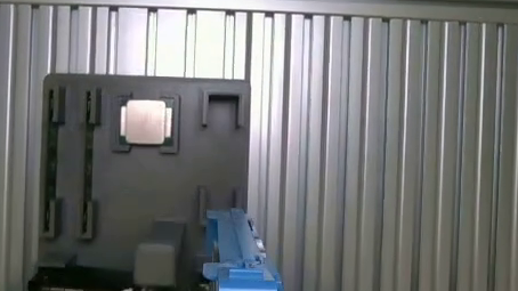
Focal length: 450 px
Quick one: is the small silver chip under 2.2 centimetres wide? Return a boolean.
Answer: false
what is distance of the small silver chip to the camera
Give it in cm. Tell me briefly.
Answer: 43.3 centimetres from the camera.
